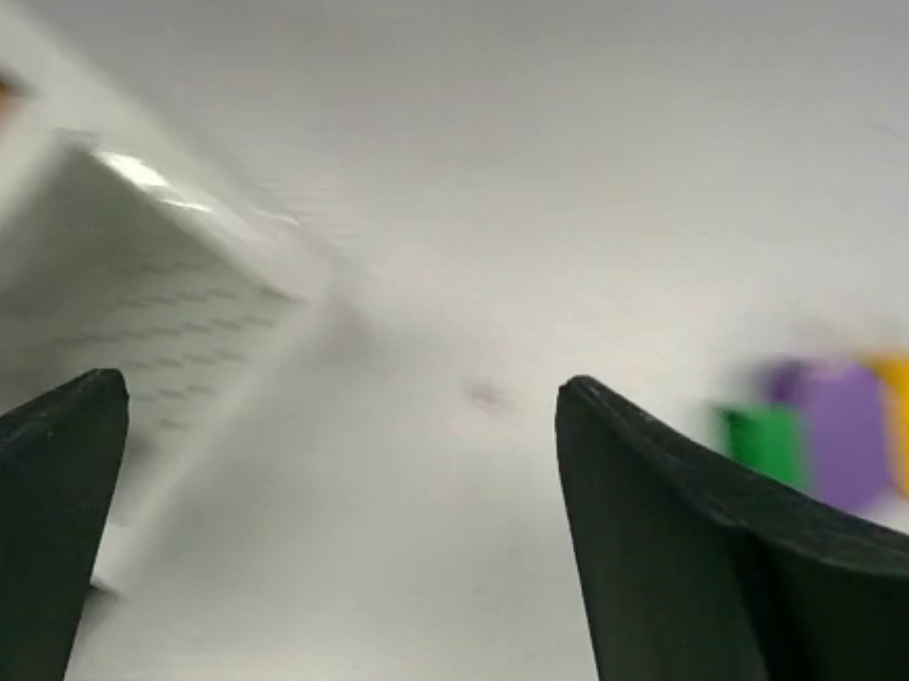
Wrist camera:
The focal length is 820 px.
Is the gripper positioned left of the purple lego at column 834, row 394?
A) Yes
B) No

A) Yes

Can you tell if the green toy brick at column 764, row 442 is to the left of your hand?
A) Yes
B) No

B) No

